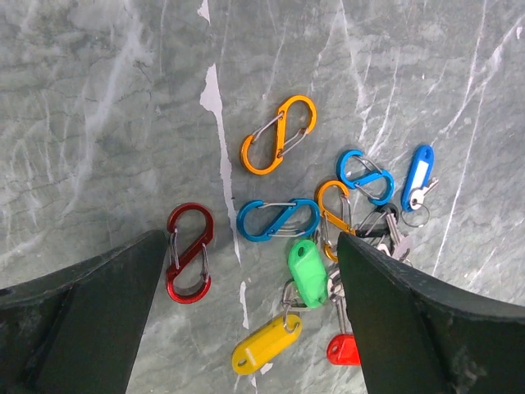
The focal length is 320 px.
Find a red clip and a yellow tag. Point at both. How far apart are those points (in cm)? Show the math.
Red clip: pixel (198, 291), depth ~ 16.6 cm
Yellow tag: pixel (271, 340), depth ~ 19.2 cm
Gap in the image plane ~ 5.3 cm
Depth gap = 19.2 - 16.6 = 2.6 cm
Distance = sqrt(gap in the image plane**2 + depth gap**2) = sqrt(5.3**2 + 2.6**2) = 5.9 cm
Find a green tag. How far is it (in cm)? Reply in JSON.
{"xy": [305, 263], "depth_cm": 19.0}
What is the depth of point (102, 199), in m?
0.139
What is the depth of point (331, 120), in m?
0.186
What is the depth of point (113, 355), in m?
0.102
